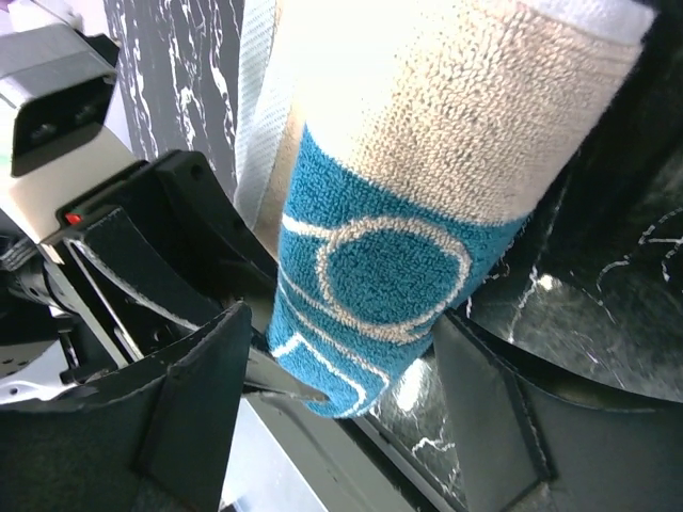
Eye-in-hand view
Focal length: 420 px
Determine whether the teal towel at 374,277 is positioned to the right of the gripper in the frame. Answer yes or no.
Yes.

